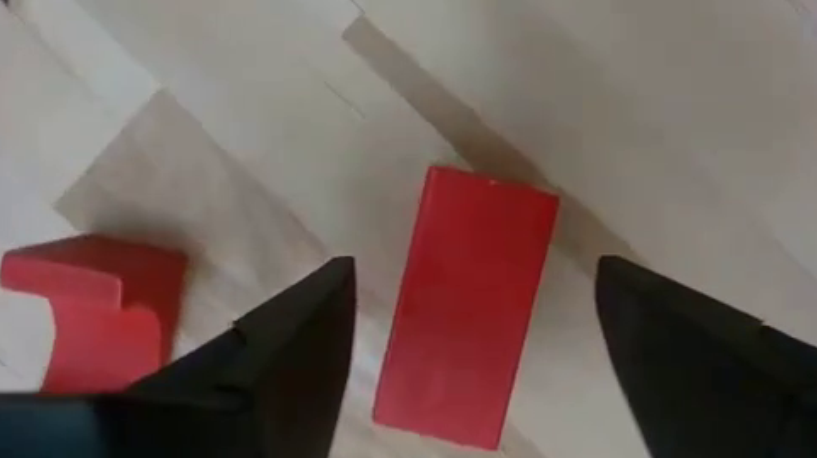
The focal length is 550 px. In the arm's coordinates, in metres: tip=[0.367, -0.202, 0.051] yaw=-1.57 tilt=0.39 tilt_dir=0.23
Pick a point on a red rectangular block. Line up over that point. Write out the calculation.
Red rectangular block: pixel (467, 304)
Where the gripper would land: (475, 274)
Gap right in the picture: about -0.002 m
Gap up in the picture: about -0.007 m
Picture right, in the arm's axes = (cos(yaw), sin(yaw)) = (cos(-1.57), sin(-1.57)) = (0.001, -1.000)
Picture up, in the arm's axes = (-sin(yaw), cos(yaw)) = (1.000, 0.001)
Move = gap right * picture right + gap up * picture up = -0.002 * (0.001, -1.000) + (-0.007) * (1.000, 0.001) = (-0.007, 0.002) m
New position = tip + move = (0.367, -0.202) + (-0.007, 0.002) = (0.360, -0.200) m
Distance to move = sqrt((-0.007)^2 + 0.002^2) = 0.007 m
Lined up to begin with (within 0.02 m)? 0.007 < 0.02, so yes
